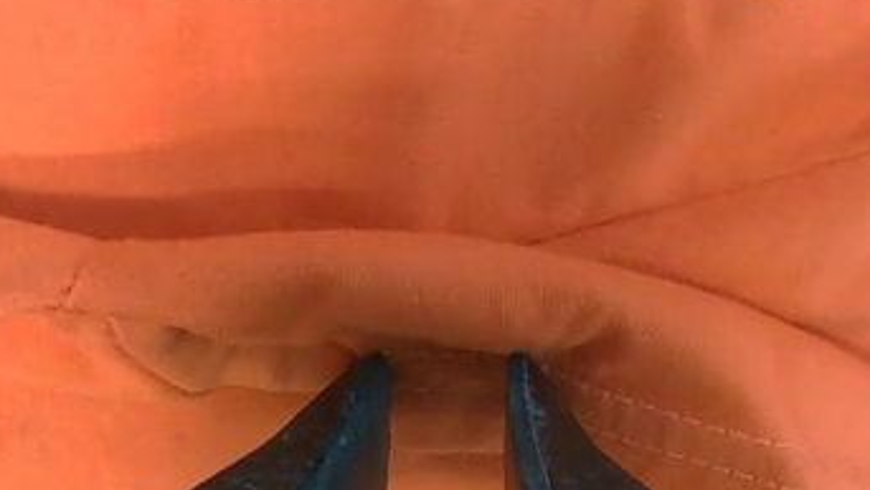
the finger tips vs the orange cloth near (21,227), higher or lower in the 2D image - lower
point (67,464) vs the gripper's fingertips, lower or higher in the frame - lower
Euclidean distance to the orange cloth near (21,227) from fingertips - 0.062 m
